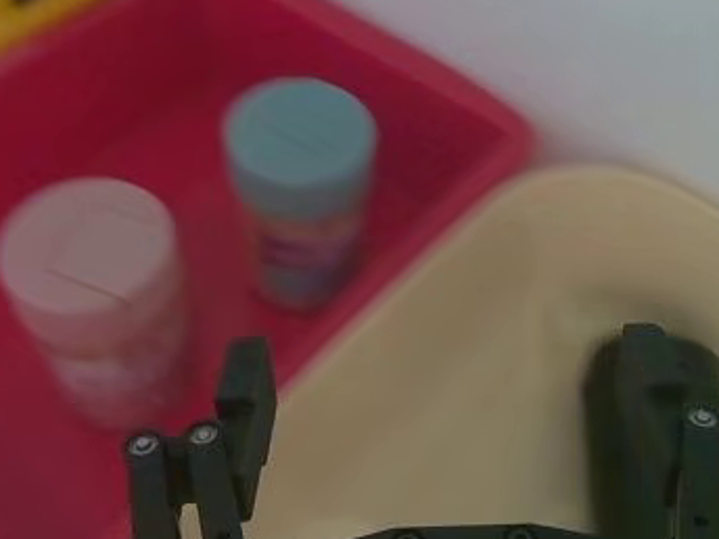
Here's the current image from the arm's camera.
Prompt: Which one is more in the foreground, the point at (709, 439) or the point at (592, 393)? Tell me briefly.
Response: The point at (709, 439) is the nearer one.

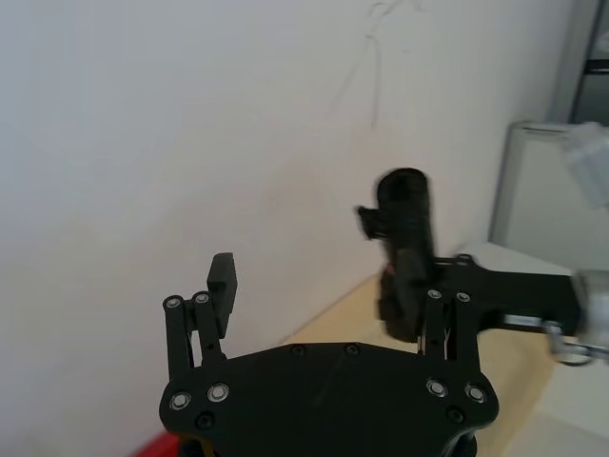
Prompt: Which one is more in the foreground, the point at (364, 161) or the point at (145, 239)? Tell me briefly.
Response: The point at (145, 239) is the nearer one.

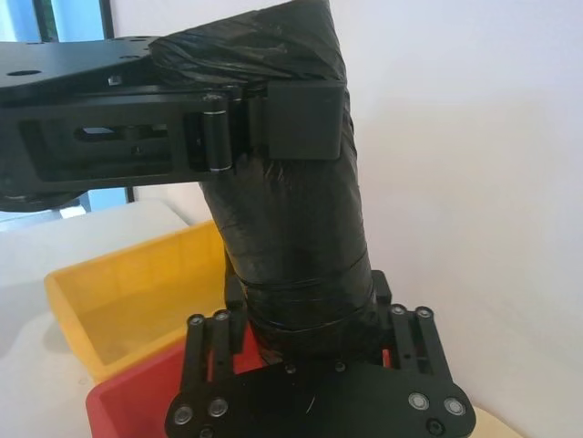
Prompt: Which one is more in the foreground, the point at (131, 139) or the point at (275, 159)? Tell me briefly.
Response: The point at (131, 139) is the nearer one.

